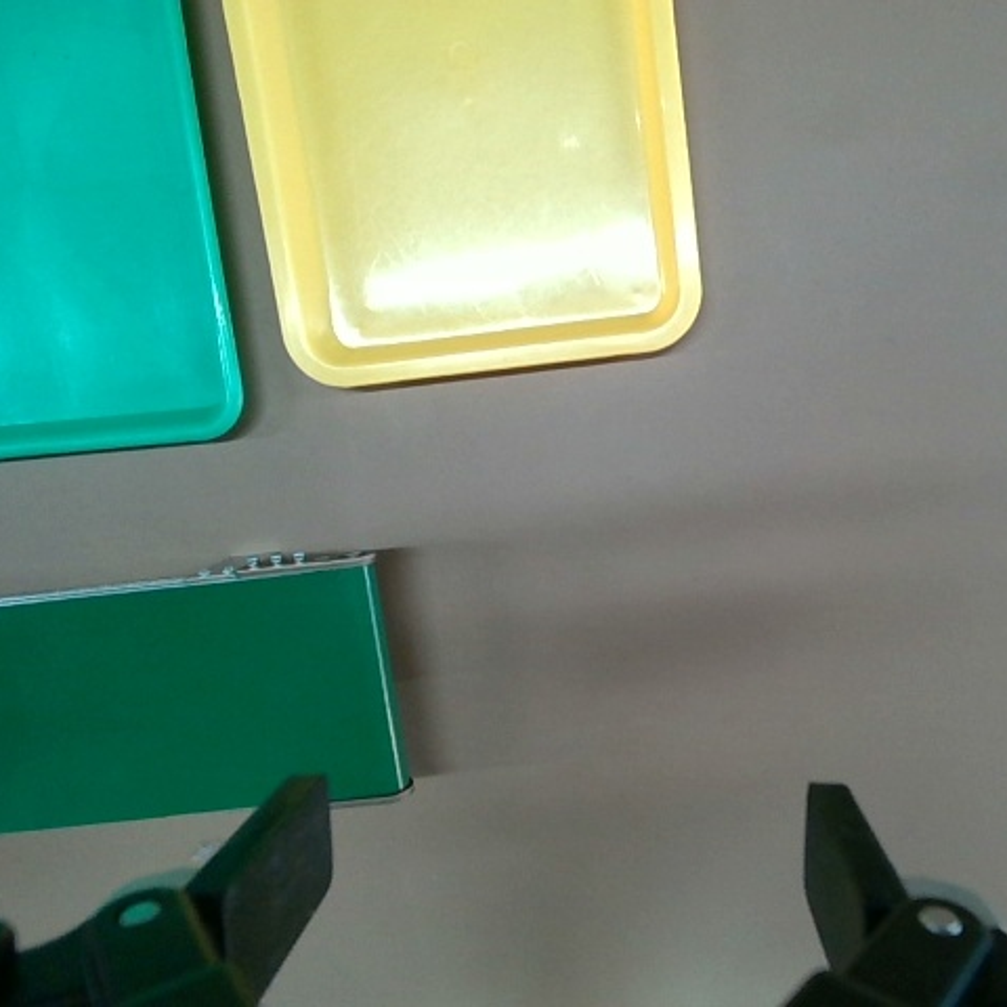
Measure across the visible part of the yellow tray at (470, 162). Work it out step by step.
True span ≈ 26.4 cm
Edges: (259, 197), (687, 152)
Span in pixels = sqrt((687 - 259)^2 + (197 - 152)^2) = 430 px
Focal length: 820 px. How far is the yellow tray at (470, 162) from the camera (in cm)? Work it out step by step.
Depth = focal length * true span / span in pixels = 820 * 26.4 / 430 = 50.3 cm
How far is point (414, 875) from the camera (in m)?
0.596
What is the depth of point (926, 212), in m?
0.522
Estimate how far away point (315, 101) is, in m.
0.509
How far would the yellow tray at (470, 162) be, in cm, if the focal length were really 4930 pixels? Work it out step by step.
Depth = focal length * true span / span in pixels = 4930 * 26.4 / 430 = 302.7 cm
